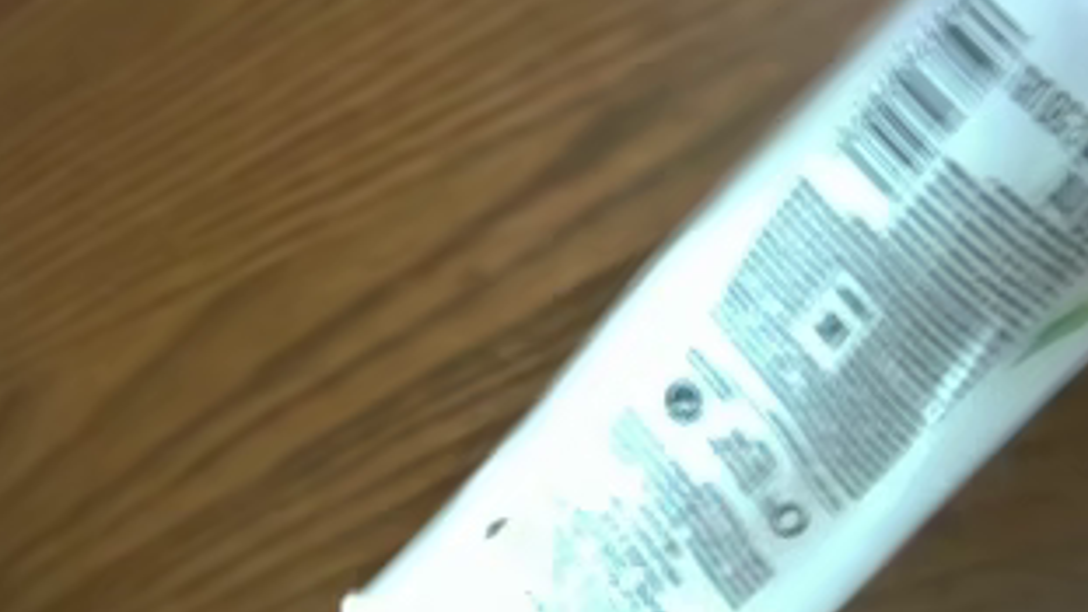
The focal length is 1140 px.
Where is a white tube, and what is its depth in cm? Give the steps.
Position in the image: (837, 365)
Opposite edges: (772, 133), (1043, 401)
Apparent span = sqrt((1043 - 772)**2 + (401 - 133)**2) = 381 px
True span ~ 5.3 cm
Depth = focal length * true span / apparent span = 1140 * 5.3 / 381 = 15.9 cm
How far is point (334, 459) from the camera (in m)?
0.251
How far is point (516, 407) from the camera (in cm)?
22.7
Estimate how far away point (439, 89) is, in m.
0.222
